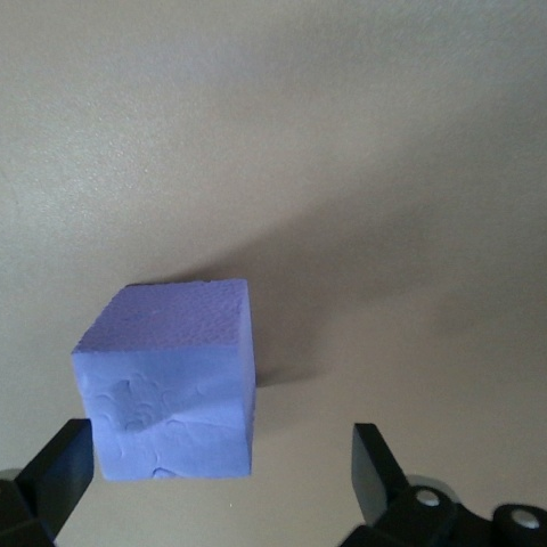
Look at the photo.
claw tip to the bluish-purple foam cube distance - 4.1 cm
